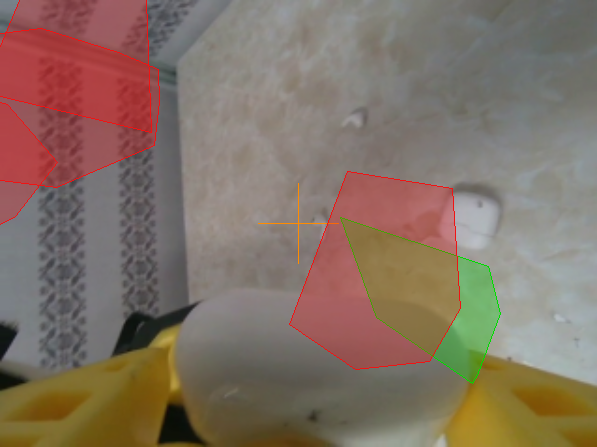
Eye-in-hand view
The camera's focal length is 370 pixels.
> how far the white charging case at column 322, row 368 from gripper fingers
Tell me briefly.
roughly 0.023 meters
